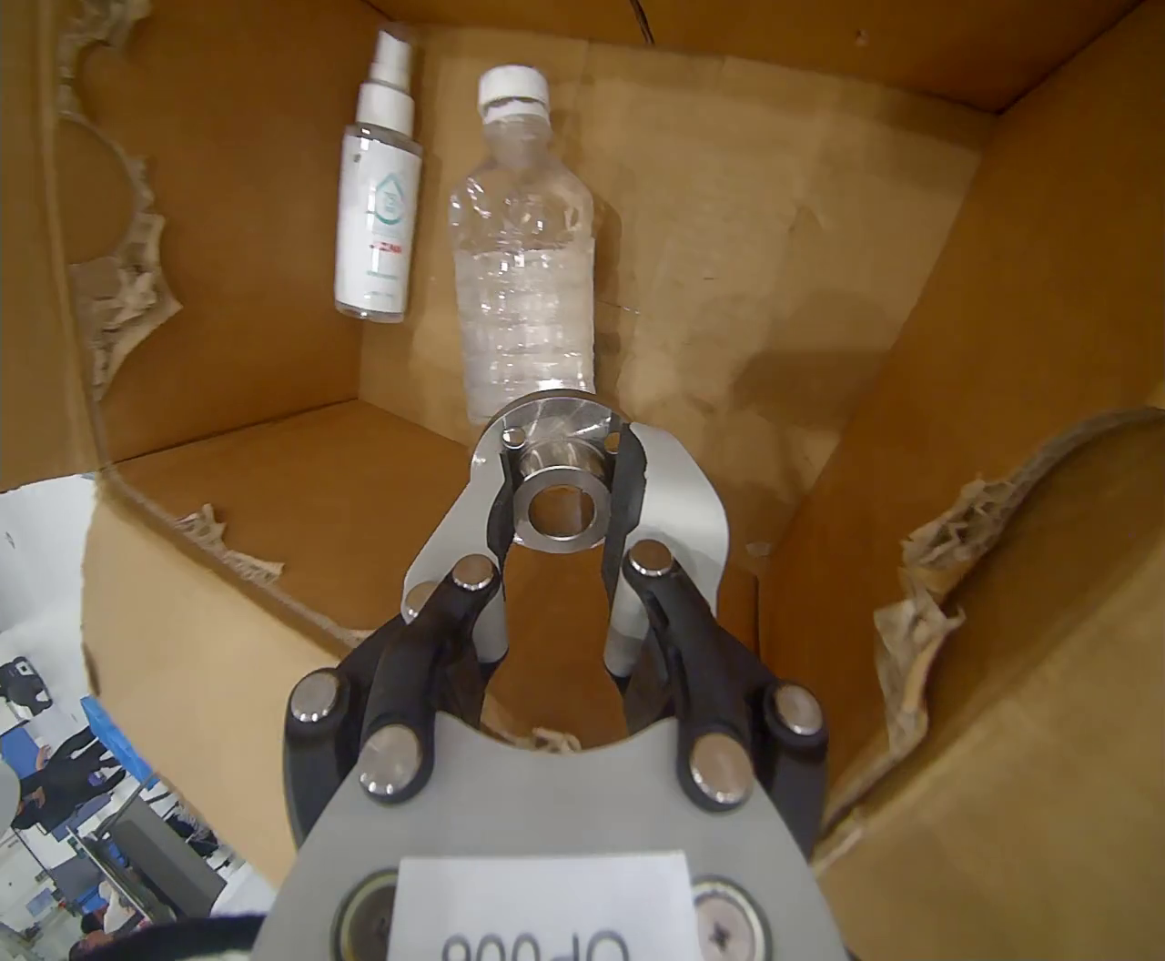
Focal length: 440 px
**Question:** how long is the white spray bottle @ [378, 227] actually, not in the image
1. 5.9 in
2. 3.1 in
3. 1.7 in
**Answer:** 1. 5.9 in

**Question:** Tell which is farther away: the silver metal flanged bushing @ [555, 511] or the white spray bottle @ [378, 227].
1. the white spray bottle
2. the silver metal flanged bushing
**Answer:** 1. the white spray bottle

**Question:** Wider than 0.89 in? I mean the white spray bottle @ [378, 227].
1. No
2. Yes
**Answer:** 2. Yes

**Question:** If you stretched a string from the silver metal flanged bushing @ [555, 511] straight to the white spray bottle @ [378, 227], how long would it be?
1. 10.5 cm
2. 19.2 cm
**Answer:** 2. 19.2 cm

